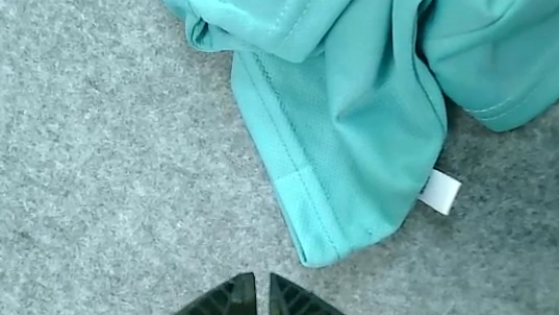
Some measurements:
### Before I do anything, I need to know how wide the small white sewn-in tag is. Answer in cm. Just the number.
1.2

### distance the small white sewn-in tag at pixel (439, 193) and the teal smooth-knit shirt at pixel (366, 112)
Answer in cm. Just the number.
4.1

